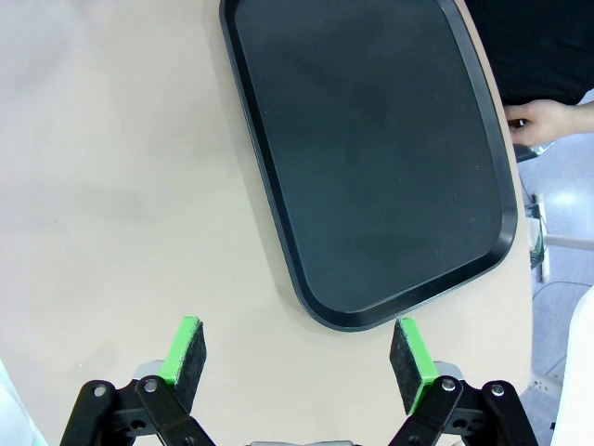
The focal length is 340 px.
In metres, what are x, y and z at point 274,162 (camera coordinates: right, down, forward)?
(-0.019, -0.055, 0.265)

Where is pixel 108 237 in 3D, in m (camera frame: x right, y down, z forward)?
(-0.154, 0.005, 0.240)

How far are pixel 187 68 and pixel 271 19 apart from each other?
0.284 feet

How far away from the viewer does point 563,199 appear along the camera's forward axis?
152.4 cm

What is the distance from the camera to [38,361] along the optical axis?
22.5cm

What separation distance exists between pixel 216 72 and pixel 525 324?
461 millimetres

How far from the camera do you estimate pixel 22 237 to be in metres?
0.219

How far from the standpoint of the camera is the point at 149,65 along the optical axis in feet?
0.779

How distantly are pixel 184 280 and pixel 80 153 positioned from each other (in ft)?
0.453

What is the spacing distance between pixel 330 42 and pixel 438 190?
0.173m

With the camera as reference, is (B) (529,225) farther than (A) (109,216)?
Yes

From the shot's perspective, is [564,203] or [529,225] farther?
[564,203]

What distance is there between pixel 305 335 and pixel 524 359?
33.0cm

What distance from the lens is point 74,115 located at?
0.225 metres

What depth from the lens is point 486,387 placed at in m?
0.085

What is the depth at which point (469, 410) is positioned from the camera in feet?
0.265

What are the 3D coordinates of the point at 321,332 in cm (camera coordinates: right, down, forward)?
(2.1, 9.0, 28.8)

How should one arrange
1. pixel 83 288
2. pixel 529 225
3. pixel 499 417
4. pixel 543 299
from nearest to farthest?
pixel 499 417
pixel 83 288
pixel 529 225
pixel 543 299

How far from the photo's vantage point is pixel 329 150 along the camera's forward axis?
276mm

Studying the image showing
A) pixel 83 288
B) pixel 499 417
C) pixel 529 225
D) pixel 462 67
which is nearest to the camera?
pixel 499 417

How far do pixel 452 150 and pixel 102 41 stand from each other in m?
0.350

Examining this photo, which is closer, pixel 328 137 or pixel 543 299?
pixel 328 137

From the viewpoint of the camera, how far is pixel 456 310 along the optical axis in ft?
1.061
